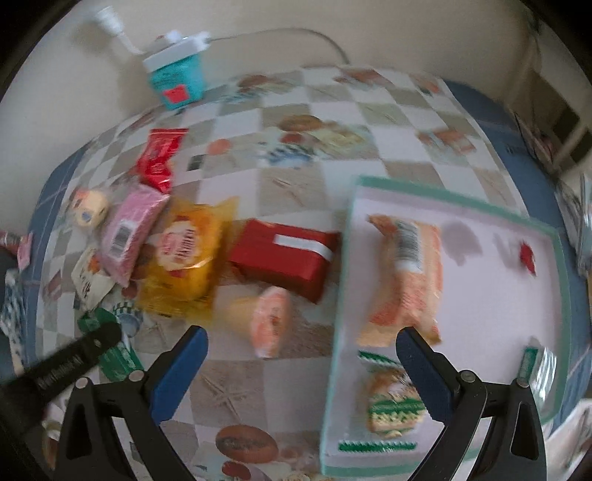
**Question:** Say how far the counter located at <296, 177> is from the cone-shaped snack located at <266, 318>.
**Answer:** Around 142 millimetres.

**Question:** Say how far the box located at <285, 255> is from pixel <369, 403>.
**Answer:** Around 118 millimetres.

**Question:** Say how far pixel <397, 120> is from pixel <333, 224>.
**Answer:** Around 191 millimetres.

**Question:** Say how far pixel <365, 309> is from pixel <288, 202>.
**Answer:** Around 116 millimetres.

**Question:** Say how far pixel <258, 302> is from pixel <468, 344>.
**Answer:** Around 176 millimetres.

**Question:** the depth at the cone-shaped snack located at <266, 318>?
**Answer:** Around 137 millimetres.

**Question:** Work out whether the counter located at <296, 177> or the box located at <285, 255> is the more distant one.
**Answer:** The counter.

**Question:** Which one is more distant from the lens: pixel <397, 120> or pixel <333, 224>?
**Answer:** Pixel <397, 120>.

